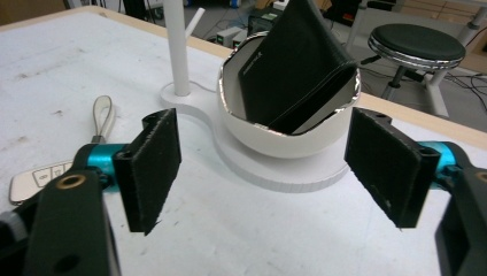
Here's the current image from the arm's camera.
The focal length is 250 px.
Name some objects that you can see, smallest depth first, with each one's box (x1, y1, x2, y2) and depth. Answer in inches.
- white bowl: [217, 33, 361, 159], 7.7 in
- black leather wallet: [239, 0, 357, 135], 8.1 in
- white key fob: [9, 161, 72, 205], 8.3 in
- white stand: [162, 0, 348, 193], 9.6 in
- black round stool: [369, 24, 465, 100], 33.8 in

